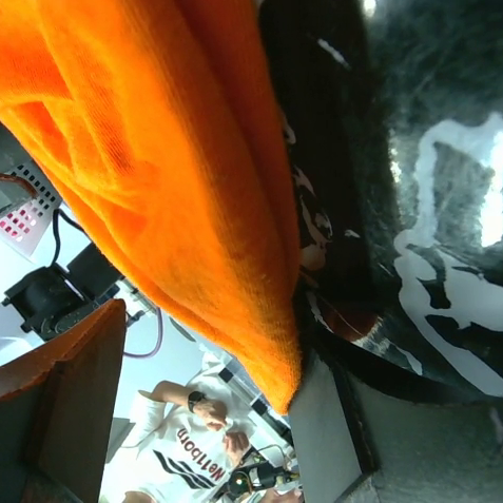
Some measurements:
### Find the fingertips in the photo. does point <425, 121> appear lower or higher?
higher

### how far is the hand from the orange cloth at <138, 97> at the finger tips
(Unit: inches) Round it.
4

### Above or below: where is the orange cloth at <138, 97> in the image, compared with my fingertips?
above

